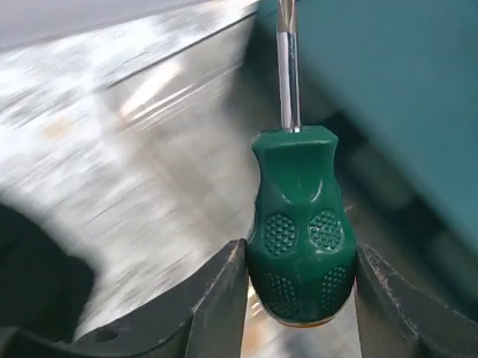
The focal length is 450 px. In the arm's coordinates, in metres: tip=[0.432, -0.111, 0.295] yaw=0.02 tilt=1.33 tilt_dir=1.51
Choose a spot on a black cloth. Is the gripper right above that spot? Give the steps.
Black cloth: at (9, 277)
Spot straight below the gripper: (300, 253)
Gap right in the image ≈ -0.152 m
Gap up in the image ≈ 0.040 m, after correcting for the viewing angle (in raw pixels, the point is below the landing spot)
Image right, in the arm's axes = (cos(yaw), sin(yaw)) = (cos(0.02), sin(0.02)) = (1.000, 0.020)
Image up, in the arm's axes = (-sin(yaw), cos(yaw)) = (-0.020, 1.000)
Move = gap right · image right + gap up · image up = -0.152 · (1.000, 0.020) + 0.040 · (-0.020, 1.000) = (-0.153, 0.037) m
Target = tip + move = (0.432, -0.111) + (-0.153, 0.037) = (0.279, -0.074) m
Length of the move = √((-0.153)² + 0.037²) = 0.157 m
Lined up (within 0.02 m)? 0.157 ≥ 0.02, so no
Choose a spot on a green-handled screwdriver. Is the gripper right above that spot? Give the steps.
Green-handled screwdriver: at (302, 246)
Spot straight below the gripper: (300, 253)
Gap right in the image ≈ -0.006 m
Gap up in the image ≈ -0.006 m
Image right, in the arm's axes = (cos(yaw), sin(yaw)) = (cos(0.02), sin(0.02)) = (1.000, 0.020)
Image up, in the arm's axes = (-sin(yaw), cos(yaw)) = (-0.020, 1.000)
Move = gap right · image right + gap up · image up = -0.006 · (1.000, 0.020) + (-0.006) · (-0.020, 1.000) = (-0.006, -0.006) m
Target = tip + move = (0.432, -0.111) + (-0.006, -0.006) = (0.426, -0.117) m
Length of the move = √((-0.006)² + (-0.006)²) = 0.008 m
Lined up (within 0.02 m)? 0.008 < 0.02, so yes
